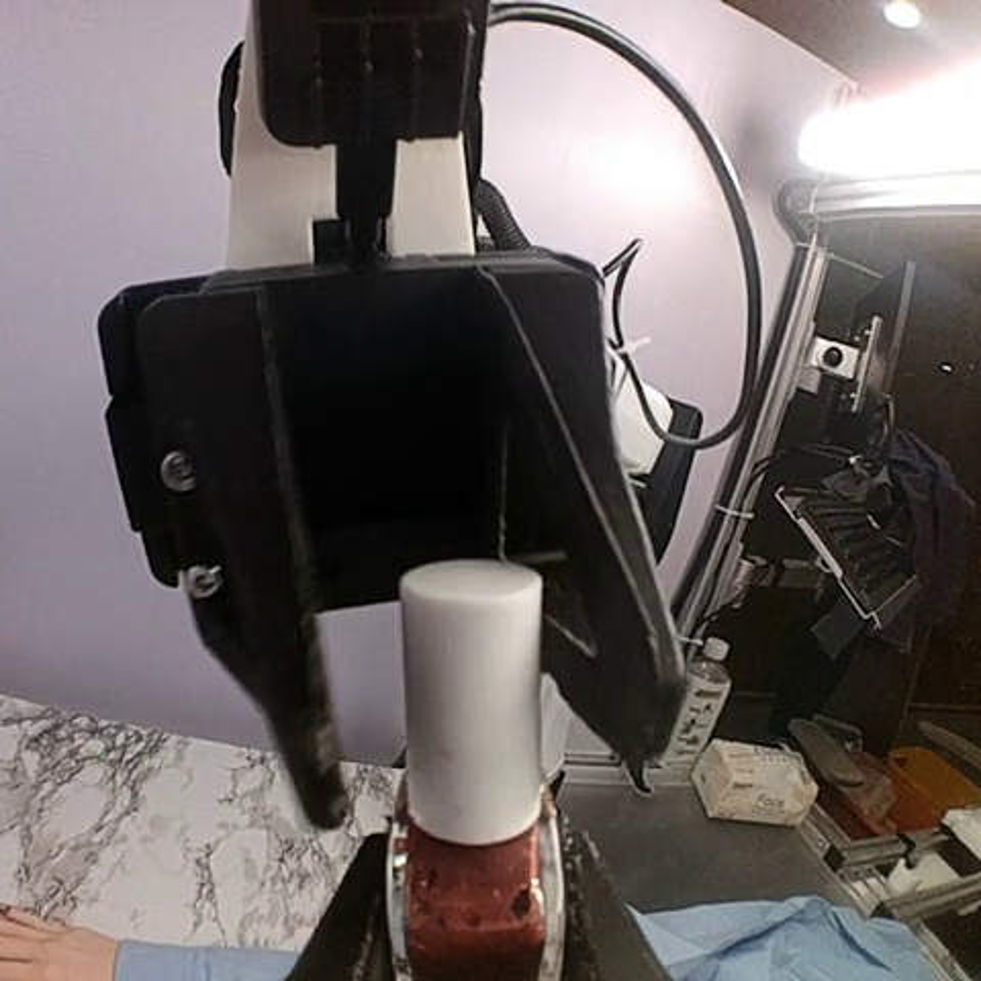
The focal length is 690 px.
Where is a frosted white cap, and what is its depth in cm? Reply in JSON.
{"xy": [469, 612], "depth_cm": 7.0}
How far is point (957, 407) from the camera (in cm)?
282.1
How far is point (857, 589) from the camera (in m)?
0.648
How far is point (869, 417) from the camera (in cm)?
62.1
